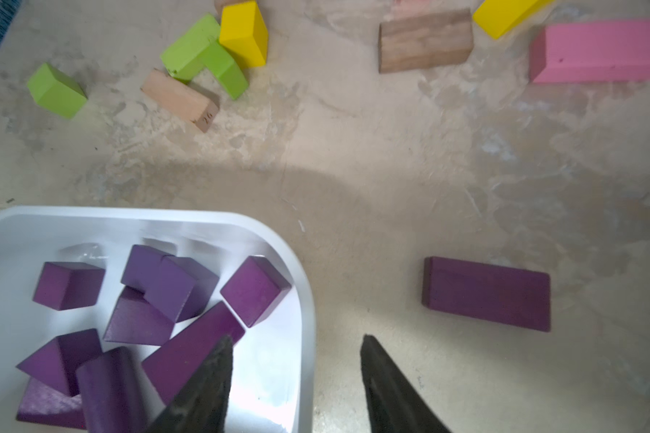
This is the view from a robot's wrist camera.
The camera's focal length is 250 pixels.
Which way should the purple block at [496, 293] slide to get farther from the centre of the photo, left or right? Right
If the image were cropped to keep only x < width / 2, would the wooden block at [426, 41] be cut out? Yes
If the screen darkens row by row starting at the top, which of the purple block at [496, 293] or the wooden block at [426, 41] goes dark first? The wooden block
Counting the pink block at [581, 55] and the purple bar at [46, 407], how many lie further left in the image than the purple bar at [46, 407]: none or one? None
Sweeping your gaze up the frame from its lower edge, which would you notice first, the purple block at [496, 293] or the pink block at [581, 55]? The purple block
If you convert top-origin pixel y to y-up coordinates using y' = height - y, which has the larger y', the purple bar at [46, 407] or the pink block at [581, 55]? The pink block
